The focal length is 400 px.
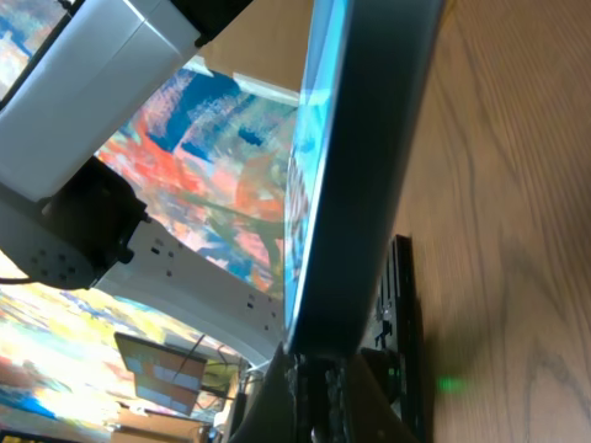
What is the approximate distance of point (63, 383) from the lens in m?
2.660

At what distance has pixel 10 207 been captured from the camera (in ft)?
0.881

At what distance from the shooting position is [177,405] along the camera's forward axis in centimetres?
229.7

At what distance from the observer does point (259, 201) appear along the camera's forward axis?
1.130m

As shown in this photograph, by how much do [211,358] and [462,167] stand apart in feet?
5.453

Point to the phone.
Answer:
[360, 172]

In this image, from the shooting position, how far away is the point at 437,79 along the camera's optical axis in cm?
63.7

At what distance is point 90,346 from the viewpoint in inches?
85.94

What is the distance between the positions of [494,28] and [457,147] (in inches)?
6.09

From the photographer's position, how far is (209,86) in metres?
0.870

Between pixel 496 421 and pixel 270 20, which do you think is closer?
pixel 496 421

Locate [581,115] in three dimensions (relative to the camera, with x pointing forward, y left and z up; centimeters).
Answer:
(32.1, -23.6, 8.8)

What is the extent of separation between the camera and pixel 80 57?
0.702ft

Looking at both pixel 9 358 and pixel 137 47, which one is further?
pixel 9 358

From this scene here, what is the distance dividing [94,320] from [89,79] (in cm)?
201.2

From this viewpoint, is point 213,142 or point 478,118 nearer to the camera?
point 478,118

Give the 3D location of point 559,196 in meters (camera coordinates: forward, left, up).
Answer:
(0.322, -0.218, 0.021)

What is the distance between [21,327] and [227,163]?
5.840 ft
